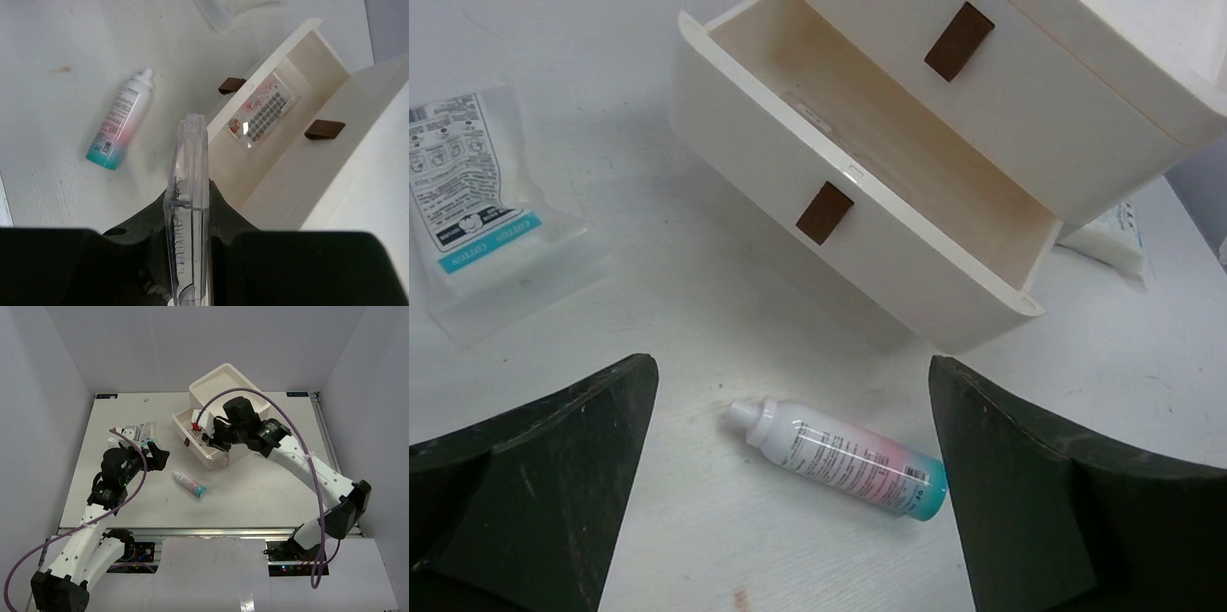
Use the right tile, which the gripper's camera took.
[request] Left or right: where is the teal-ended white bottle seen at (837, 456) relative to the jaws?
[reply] The teal-ended white bottle seen at (837, 456)? right.
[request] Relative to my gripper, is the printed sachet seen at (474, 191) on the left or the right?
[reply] I'd say left.
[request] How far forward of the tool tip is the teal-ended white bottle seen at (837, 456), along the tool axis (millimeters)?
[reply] 50 millimeters.
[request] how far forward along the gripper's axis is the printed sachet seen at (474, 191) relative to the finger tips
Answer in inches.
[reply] 6.5 inches or so.
